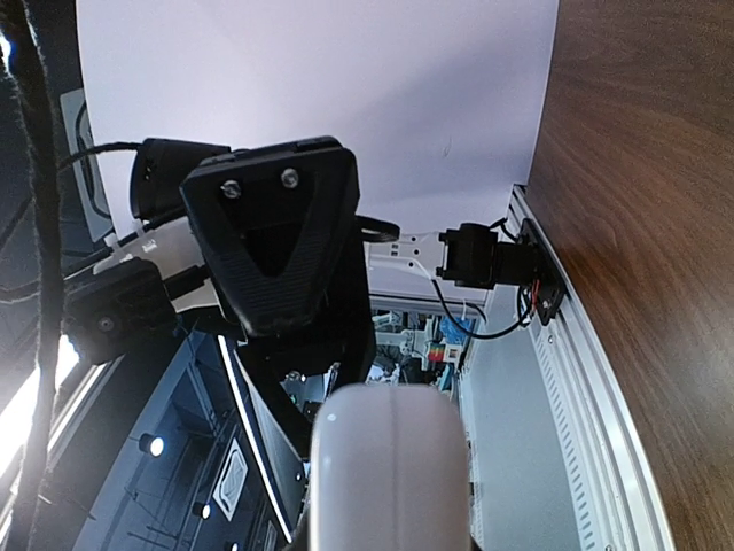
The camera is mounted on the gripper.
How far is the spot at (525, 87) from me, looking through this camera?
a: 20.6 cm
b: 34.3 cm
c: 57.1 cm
c
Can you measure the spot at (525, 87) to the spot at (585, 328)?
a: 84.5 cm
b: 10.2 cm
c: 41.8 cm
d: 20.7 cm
c
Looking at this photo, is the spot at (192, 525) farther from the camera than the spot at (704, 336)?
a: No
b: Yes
b
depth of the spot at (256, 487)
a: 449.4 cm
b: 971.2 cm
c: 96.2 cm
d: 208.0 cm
a
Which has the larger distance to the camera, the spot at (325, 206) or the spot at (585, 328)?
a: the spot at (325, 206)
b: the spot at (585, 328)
b
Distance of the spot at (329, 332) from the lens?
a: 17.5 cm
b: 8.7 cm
a
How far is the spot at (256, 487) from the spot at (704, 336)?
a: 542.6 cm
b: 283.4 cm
a
